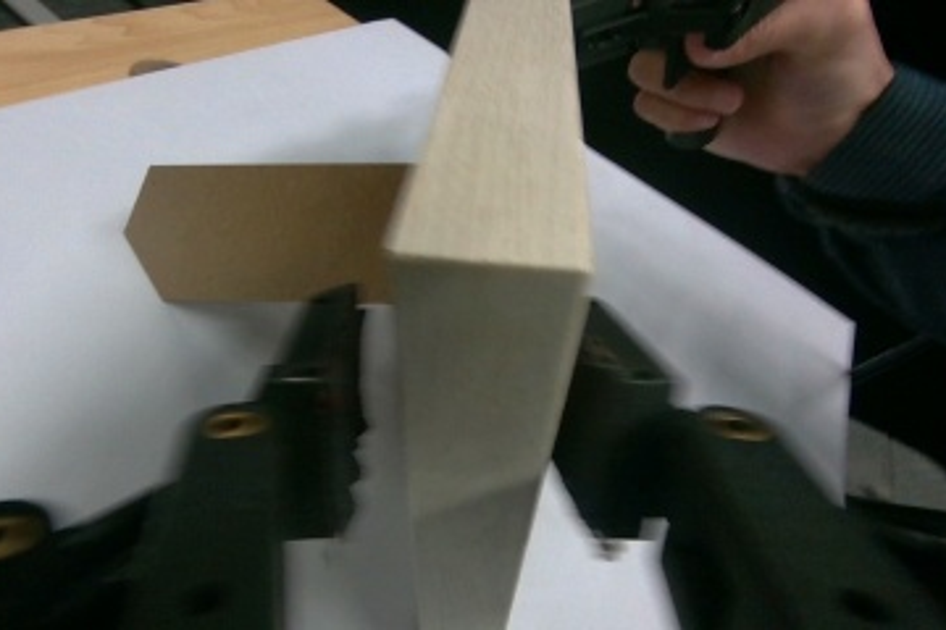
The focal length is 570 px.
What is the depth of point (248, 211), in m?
0.232
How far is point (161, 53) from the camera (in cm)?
43.0
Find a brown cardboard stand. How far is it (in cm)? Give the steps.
Pixel: (261, 229)
Edges: (266, 167), (268, 300)
Apparent size = sqrt((268 - 266)^2 + (300 - 167)^2) = 133 px
Physical size ≈ 5.4 cm
Distance from the camera = focal length * physical size / apparent size = 570 * 5.4 / 133 = 23.1 cm
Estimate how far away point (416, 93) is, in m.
0.482
